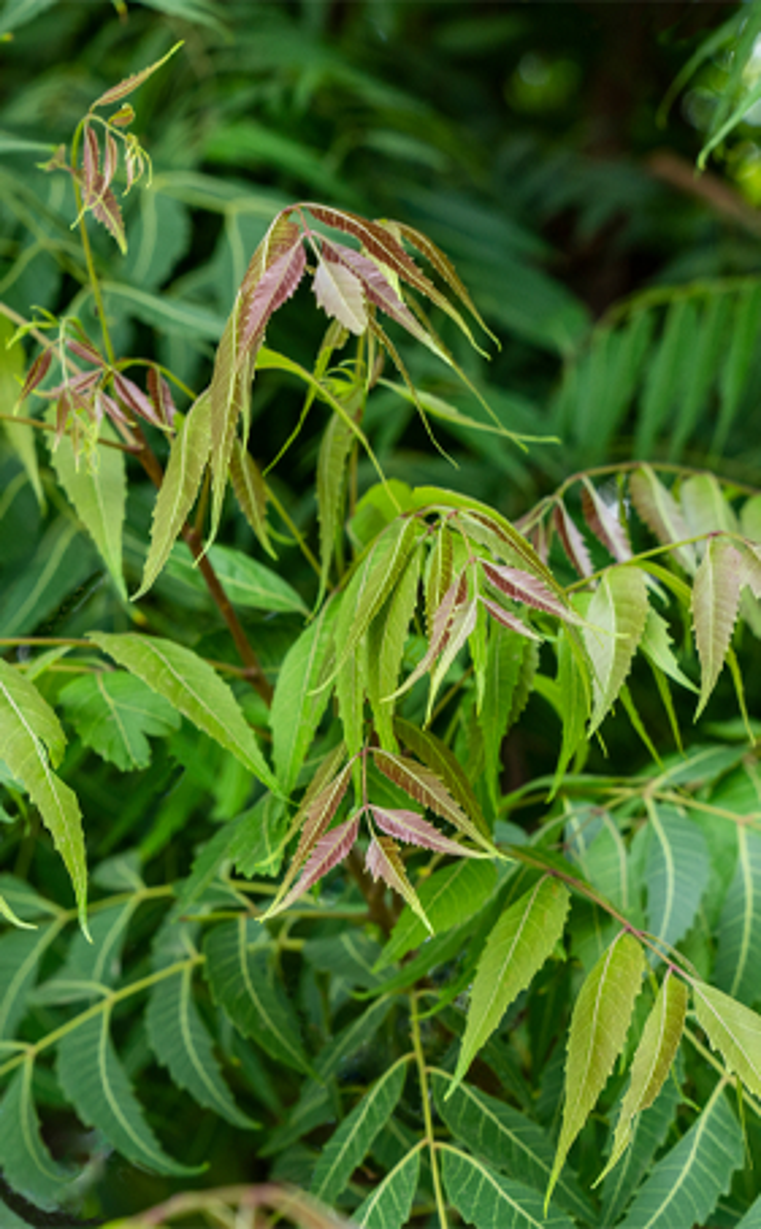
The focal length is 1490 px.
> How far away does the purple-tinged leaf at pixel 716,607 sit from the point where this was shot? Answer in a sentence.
From the lens, the purple-tinged leaf at pixel 716,607 is about 13.9 in away.
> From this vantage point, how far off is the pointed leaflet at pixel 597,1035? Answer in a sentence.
The scene depth at the pointed leaflet at pixel 597,1035 is 13.4 in.
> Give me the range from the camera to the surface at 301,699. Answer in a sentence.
The surface at 301,699 lies at roughly 14.7 in from the camera.
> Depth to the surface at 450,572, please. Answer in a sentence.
The z-distance from the camera to the surface at 450,572 is 13.2 in.
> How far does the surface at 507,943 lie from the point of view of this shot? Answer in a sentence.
Along the camera's viewing axis, the surface at 507,943 is 14.4 in out.
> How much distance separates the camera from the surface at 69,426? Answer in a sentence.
Relative to the camera, the surface at 69,426 sits at a depth of 14.5 in.
